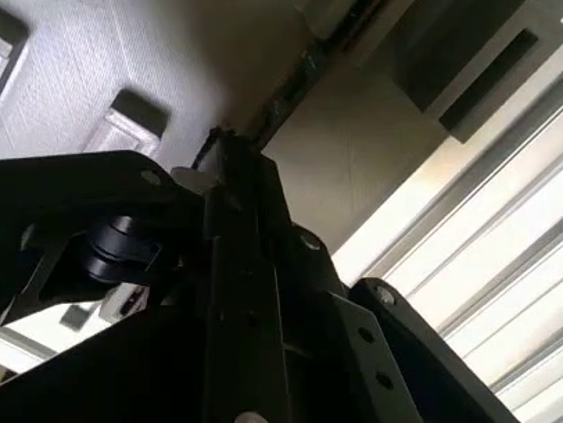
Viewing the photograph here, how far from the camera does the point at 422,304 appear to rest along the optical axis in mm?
216

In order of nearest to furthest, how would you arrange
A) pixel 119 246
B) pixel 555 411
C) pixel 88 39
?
pixel 119 246, pixel 88 39, pixel 555 411

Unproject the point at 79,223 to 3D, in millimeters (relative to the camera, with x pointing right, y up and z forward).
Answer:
(-35, -2, 91)

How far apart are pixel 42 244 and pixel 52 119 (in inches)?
3.26

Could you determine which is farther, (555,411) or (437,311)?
(555,411)

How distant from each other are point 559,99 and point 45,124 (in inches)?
6.19

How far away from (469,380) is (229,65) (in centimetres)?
10.0

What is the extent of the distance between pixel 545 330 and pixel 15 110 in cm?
20.9

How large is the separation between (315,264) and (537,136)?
10.8cm

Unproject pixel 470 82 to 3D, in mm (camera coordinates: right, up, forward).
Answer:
(46, 32, 140)

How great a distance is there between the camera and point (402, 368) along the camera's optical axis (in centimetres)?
10.5

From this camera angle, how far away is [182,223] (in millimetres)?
106

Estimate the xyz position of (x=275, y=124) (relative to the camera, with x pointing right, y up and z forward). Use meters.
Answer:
(-0.002, 0.026, 0.165)

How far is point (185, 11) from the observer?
14.6 centimetres

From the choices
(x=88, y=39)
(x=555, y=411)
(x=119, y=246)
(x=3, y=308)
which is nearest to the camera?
(x=3, y=308)

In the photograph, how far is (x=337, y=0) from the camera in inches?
5.09

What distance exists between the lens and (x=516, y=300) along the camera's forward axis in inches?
8.57

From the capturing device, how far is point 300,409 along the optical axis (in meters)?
0.081

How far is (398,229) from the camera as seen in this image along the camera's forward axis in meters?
0.198

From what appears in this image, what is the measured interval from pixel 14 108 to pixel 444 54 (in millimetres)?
124

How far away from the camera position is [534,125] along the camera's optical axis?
0.181 meters

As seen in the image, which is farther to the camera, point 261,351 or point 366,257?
point 366,257

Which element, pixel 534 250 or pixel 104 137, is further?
pixel 534 250
